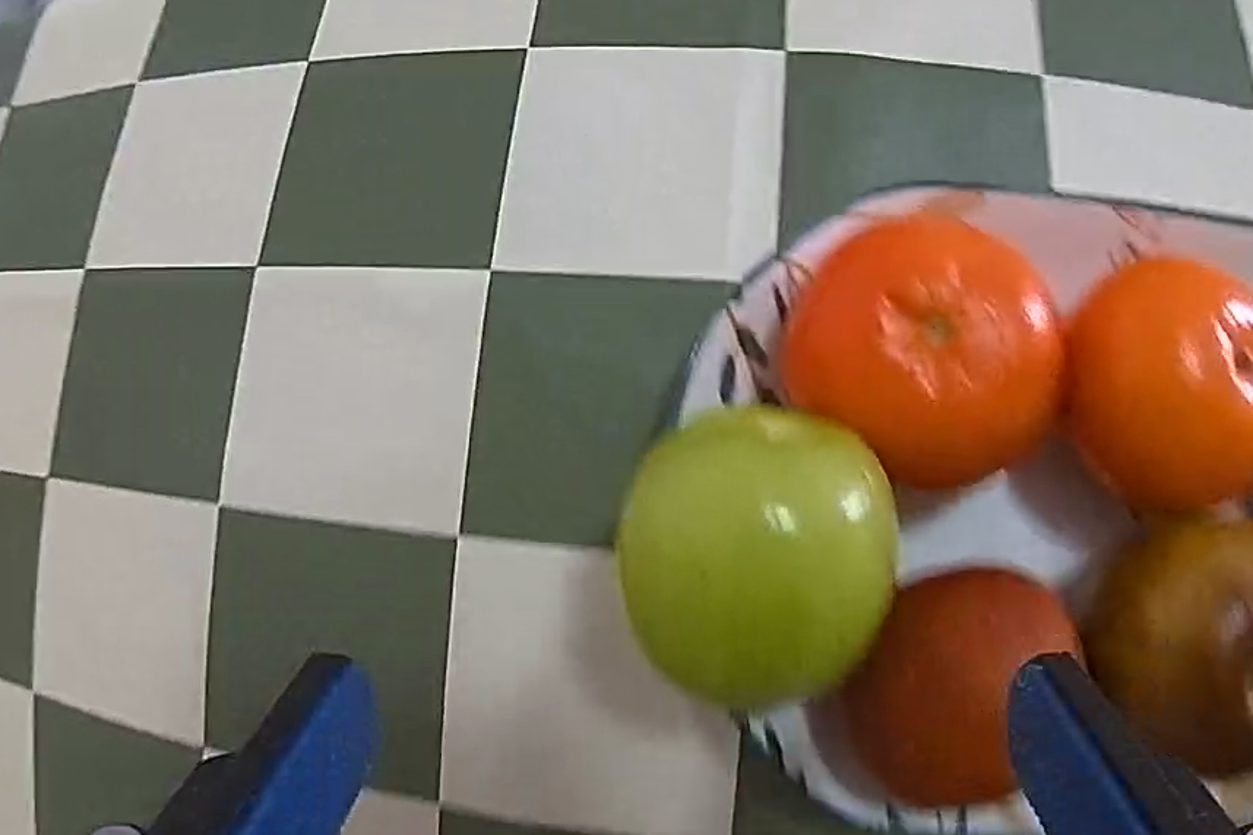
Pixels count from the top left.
[request] For a grab at the centre of this view, which way would the grab be too far relative to the plate @ column 1041, row 518, right or left?
[reply] left
[request] If you swept your eyes down from the top edge of the picture, which of the green apple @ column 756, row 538 or the orange @ column 927, row 334 would you come to first?
[reply] the orange
